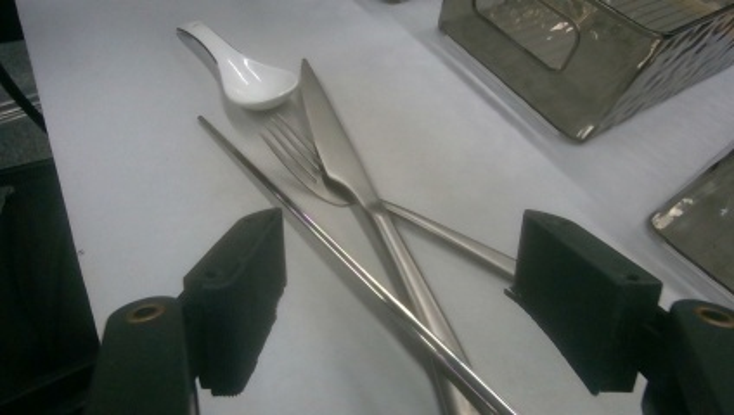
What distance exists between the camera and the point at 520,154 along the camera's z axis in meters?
0.234

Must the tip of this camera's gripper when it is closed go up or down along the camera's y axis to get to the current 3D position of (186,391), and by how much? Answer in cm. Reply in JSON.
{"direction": "down", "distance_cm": 1.8}

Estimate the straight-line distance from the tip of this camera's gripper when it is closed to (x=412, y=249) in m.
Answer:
0.083

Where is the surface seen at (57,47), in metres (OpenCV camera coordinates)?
(-0.216, -0.112, 0.262)

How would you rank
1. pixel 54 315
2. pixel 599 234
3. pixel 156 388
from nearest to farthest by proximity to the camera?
pixel 156 388 < pixel 599 234 < pixel 54 315

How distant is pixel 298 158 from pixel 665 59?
20.8cm

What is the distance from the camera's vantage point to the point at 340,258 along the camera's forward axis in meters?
0.188

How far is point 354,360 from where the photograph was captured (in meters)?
0.162

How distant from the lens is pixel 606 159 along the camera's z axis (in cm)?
23.6

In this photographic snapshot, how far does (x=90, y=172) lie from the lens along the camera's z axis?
0.679 ft

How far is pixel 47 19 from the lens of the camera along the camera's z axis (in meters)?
0.278

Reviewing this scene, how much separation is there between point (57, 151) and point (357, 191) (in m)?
0.173

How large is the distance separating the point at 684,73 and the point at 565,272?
0.252 meters

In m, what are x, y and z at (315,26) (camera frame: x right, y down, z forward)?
(-0.040, -0.142, 0.295)

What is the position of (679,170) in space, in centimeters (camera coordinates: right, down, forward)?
(19.7, -2.3, 23.5)

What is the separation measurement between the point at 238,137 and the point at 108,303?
11.1cm

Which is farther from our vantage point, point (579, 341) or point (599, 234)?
point (599, 234)

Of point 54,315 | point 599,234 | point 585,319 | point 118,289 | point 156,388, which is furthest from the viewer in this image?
point 54,315

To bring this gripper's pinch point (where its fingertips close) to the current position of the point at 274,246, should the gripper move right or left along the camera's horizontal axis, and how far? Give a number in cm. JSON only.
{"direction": "left", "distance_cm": 3.1}

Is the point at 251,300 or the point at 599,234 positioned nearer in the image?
the point at 251,300

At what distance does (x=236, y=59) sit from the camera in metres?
0.264

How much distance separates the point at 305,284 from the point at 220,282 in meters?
0.114

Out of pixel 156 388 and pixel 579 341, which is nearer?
pixel 156 388

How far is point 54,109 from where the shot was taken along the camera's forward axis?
230mm

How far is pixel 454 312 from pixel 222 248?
0.127m

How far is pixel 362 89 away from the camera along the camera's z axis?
0.259 m

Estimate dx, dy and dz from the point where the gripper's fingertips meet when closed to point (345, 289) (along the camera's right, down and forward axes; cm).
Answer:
(-1.9, 3.2, 6.7)
